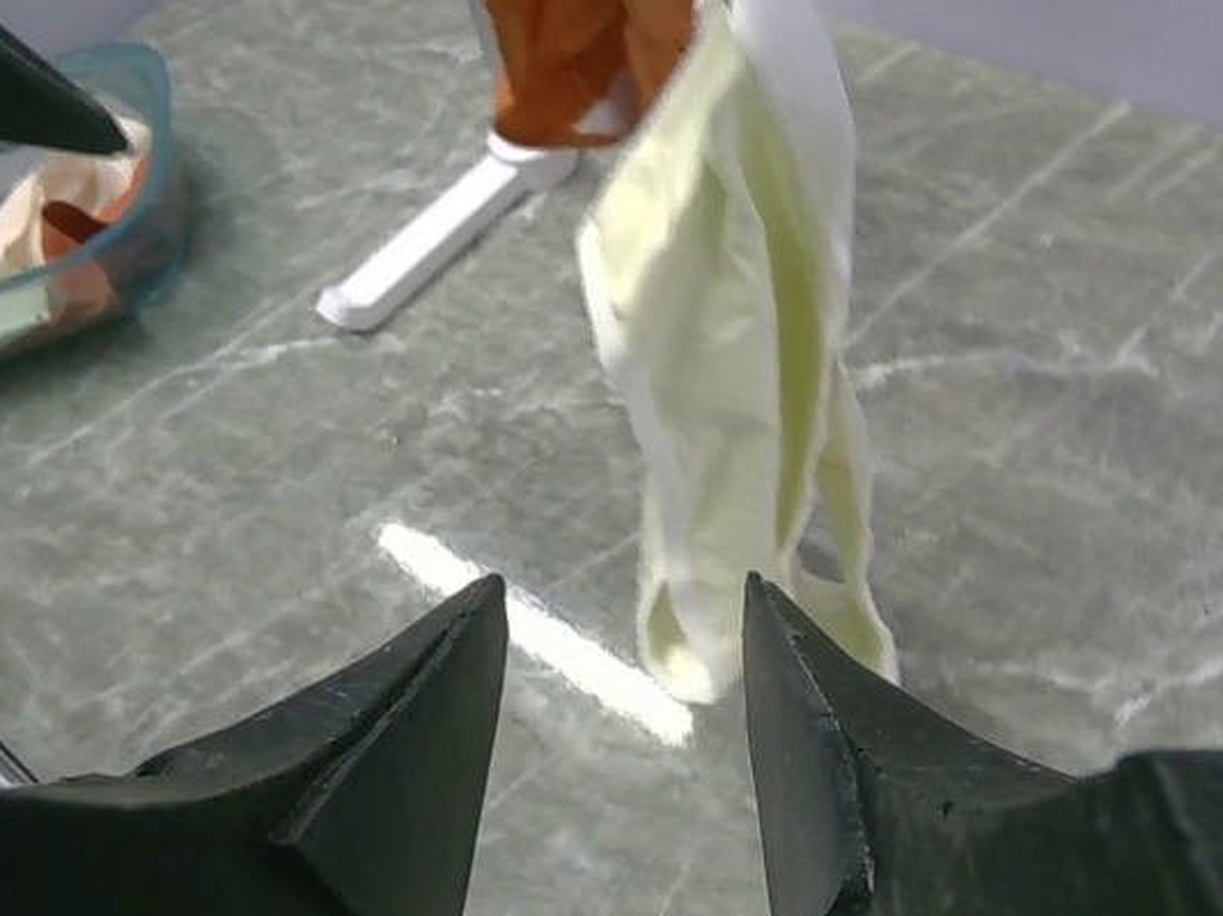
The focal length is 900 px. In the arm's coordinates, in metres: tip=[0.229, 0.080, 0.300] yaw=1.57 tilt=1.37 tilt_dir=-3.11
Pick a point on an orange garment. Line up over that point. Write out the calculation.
Orange garment: at (593, 14)
Spot straight below the gripper: (750, 837)
Gap right in the picture ≈ -0.041 m
Gap up in the picture ≈ 0.317 m
Picture right, in the arm's axes = (cos(yaw), sin(yaw)) = (cos(1.57), sin(1.57)) = (0.001, 1.000)
Picture up, in the arm's axes = (-sin(yaw), cos(yaw)) = (-1.000, 0.001)
Move = gap right × picture right + gap up × picture up = -0.041 × (0.001, 1.000) + 0.317 × (-1.000, 0.001) = (-0.317, -0.041) m
Goal = tip + move = (0.229, 0.080) + (-0.317, -0.041) = (-0.088, 0.039) m
Distance to move = √((-0.317)² + (-0.041)²) = 0.320 m
Already lined up (within 0.02 m)? 0.320 ≥ 0.02, so no
